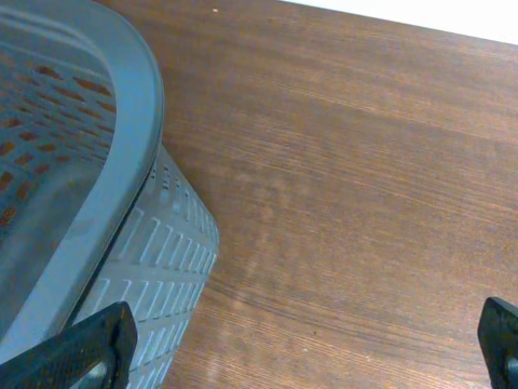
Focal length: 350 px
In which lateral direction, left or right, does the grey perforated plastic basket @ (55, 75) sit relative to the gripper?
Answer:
left
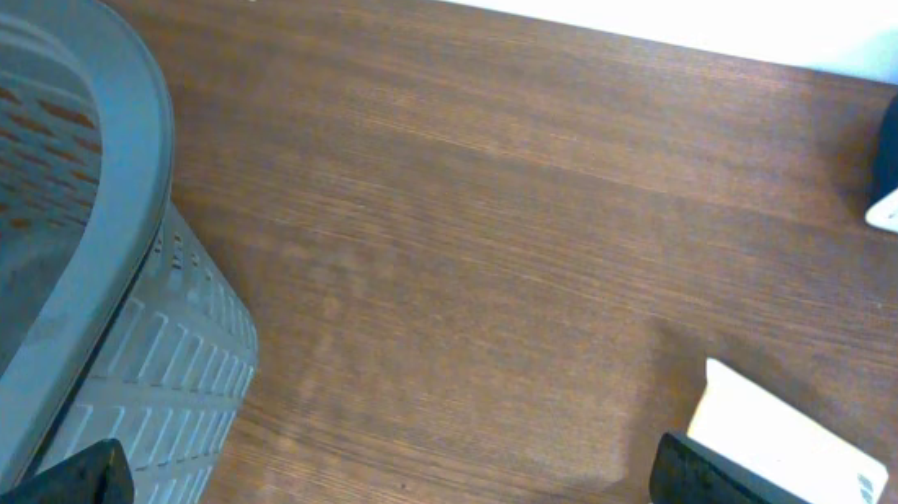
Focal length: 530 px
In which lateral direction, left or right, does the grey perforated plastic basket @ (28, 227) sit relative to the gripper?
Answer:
left
